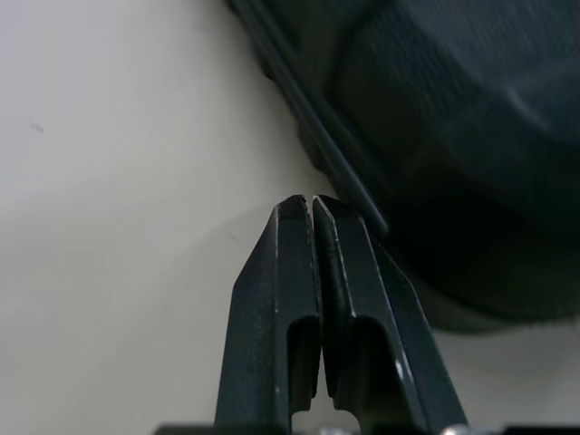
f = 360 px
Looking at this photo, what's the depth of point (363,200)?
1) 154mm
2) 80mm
2
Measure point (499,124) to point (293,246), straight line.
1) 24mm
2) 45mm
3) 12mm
2
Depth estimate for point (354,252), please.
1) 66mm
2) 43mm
1
